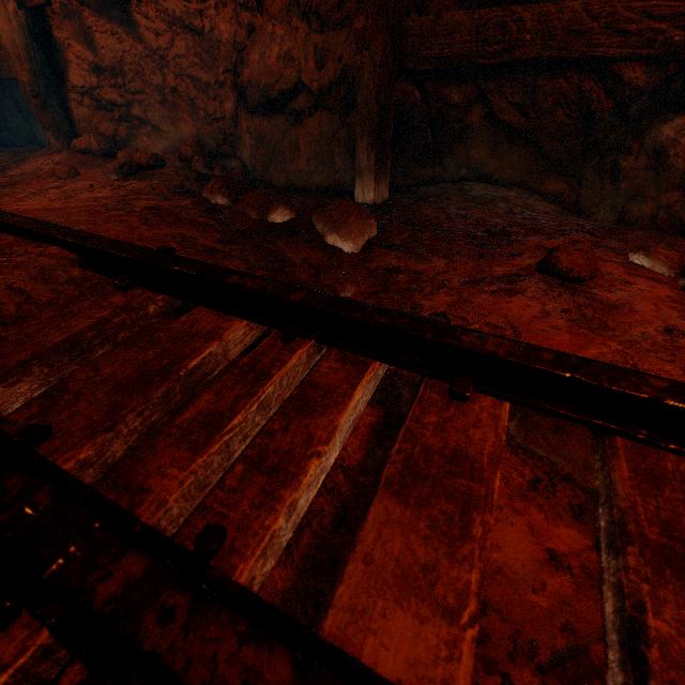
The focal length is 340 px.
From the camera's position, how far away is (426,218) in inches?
91.4

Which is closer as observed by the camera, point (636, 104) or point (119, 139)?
point (636, 104)

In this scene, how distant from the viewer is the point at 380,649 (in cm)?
46

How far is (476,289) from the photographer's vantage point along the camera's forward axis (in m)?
1.38

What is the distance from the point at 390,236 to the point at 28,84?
4.02m

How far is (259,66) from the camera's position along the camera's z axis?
3031 millimetres

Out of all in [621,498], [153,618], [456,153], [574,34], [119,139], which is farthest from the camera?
[119,139]

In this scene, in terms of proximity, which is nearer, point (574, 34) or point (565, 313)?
point (565, 313)

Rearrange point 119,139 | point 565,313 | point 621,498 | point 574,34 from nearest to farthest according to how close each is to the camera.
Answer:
point 621,498 < point 565,313 < point 574,34 < point 119,139

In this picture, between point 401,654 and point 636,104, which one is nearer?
point 401,654

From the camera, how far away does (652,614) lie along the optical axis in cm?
48

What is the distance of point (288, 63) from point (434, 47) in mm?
1380

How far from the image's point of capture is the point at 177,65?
3463 millimetres

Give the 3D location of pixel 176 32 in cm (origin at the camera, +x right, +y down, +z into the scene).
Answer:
(-159, -296, 327)

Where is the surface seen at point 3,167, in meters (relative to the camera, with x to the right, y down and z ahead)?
(-4.03, -2.08, 4.07)

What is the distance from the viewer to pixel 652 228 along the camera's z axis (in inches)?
79.2

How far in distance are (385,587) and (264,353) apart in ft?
1.99

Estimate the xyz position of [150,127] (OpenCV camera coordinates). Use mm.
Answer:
(-2212, -2471, 3943)

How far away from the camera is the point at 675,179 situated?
1925mm

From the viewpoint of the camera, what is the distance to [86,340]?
1.03 metres

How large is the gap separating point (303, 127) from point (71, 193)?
199cm

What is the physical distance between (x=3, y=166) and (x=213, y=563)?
5.81 meters

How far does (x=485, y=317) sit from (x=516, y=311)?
12 centimetres
